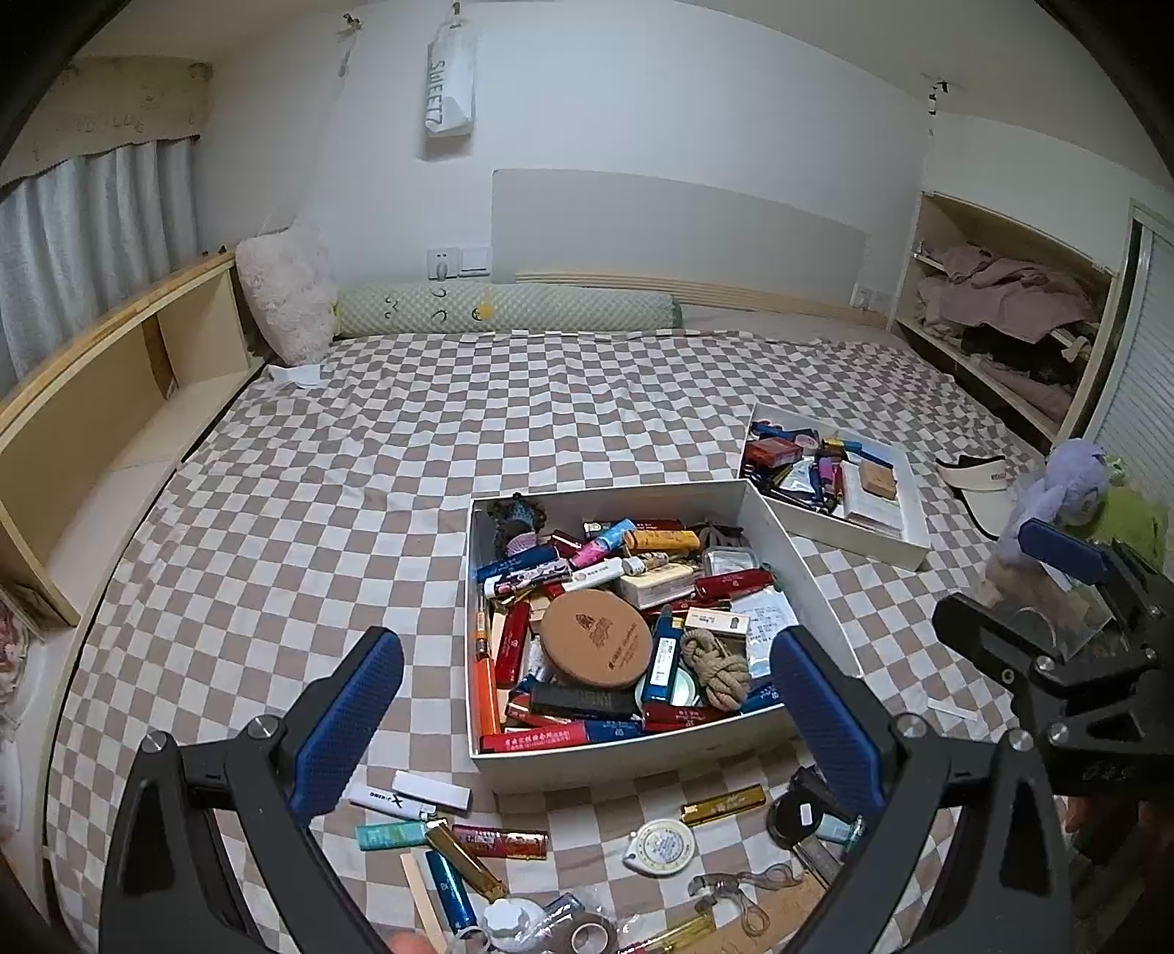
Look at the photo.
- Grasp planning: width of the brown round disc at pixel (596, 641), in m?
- About 0.097 m, judging by the image.
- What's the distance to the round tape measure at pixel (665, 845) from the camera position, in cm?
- Approximately 28.0 cm.
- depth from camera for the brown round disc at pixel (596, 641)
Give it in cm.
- I'd estimate 35.6 cm.
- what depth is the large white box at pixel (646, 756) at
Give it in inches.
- The camera is 11.6 in from the large white box at pixel (646, 756).
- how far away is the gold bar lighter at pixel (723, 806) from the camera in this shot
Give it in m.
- It's roughly 0.310 m from the lens.
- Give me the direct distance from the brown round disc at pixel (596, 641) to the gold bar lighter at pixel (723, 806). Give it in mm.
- They're about 190 mm apart.
